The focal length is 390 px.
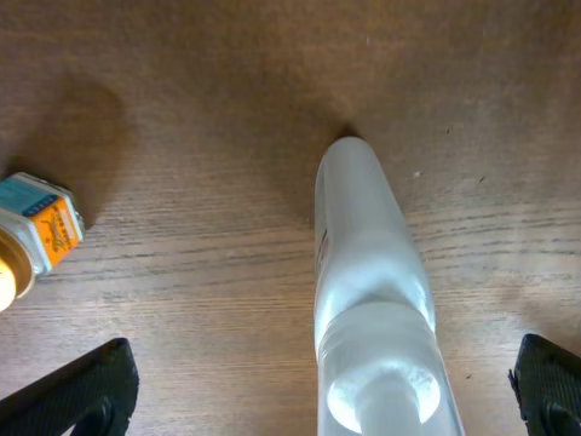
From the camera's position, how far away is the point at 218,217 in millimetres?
197

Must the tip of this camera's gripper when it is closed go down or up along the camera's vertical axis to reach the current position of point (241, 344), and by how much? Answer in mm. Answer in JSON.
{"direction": "down", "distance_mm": 40}

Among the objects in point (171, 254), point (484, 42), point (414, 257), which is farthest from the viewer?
point (171, 254)

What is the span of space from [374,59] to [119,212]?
0.456 feet

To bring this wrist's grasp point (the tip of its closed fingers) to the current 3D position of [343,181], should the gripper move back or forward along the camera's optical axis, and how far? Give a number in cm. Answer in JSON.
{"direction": "forward", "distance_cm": 3.5}

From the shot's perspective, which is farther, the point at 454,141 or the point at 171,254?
the point at 171,254

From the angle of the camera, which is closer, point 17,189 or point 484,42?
point 484,42

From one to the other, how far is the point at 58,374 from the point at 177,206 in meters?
0.124

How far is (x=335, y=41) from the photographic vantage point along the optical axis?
158mm

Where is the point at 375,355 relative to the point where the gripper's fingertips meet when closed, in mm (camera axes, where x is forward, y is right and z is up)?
(-13, 10, 5)

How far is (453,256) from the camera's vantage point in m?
0.198

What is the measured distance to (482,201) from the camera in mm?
184

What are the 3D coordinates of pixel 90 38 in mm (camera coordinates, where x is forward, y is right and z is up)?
(165, -80, 72)

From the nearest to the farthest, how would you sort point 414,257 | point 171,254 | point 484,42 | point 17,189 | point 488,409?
point 414,257 < point 484,42 < point 17,189 < point 171,254 < point 488,409

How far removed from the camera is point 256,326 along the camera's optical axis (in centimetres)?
22.7

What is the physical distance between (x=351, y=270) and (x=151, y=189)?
0.430 feet

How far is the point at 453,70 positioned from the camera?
15.9 cm

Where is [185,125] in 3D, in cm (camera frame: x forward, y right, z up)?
(17.9, -4.6, 4.1)

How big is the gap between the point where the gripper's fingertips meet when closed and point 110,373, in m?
0.048

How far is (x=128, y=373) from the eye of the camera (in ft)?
0.319

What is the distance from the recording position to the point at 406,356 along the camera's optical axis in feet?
0.268

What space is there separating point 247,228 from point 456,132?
0.109 m

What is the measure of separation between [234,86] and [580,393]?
15.5 cm

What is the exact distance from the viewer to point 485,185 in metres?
0.180

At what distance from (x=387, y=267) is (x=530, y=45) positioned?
0.128 meters

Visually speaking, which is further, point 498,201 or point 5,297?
point 498,201

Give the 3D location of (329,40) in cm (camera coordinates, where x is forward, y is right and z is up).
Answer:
(15.8, 1.6, 7.2)
